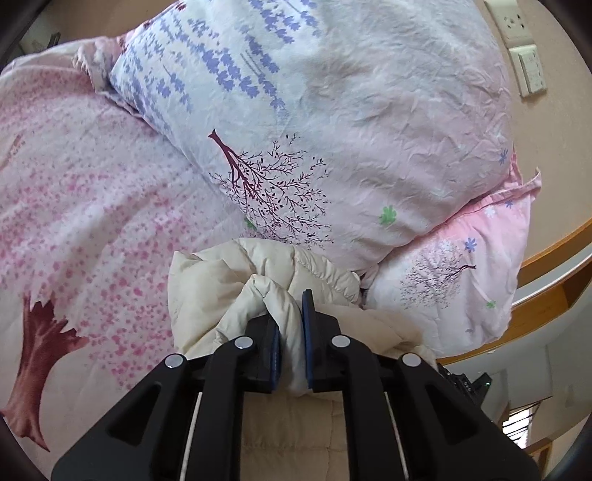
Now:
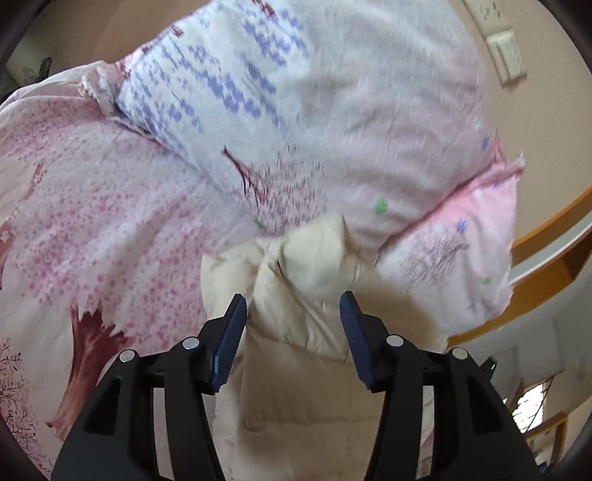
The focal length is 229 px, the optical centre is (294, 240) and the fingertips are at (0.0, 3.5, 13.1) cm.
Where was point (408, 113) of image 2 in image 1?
[426, 112]
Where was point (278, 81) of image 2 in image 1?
[281, 59]
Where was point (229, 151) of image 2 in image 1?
[219, 134]
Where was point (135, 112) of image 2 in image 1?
[125, 87]
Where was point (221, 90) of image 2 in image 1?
[216, 65]
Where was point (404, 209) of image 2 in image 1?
[413, 220]
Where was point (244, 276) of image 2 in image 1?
[217, 282]
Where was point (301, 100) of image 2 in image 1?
[306, 83]
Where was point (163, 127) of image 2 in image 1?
[150, 104]
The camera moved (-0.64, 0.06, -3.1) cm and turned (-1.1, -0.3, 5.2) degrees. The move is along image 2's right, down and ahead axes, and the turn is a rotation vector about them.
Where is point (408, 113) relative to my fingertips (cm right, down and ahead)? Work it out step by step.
In image 1: (426, 112)
Lens distortion: too large to triangulate
Estimated depth ≈ 17.7 cm
Right of the camera ≈ 11.0 cm
Down from the camera ≈ -12.4 cm
From the fingertips = (right, down, depth) - fingertips = (11.0, -12.4, 17.7) - (0.0, 3.5, 13.1) = (11.0, -15.9, 4.6) cm
Is that point where the fingertips would close? no
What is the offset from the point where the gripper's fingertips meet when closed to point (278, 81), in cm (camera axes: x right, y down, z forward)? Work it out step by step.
In image 1: (281, 59)
Lens distortion: too large to triangulate
Estimated depth ≈ 15.0 cm
Right of the camera ≈ -1.3 cm
Down from the camera ≈ -12.7 cm
From the fingertips = (right, down, depth) - fingertips = (-1.3, -12.7, 15.0) - (0.0, 3.5, 13.1) = (-1.3, -16.2, 1.9) cm
Is that point where the fingertips would close? no
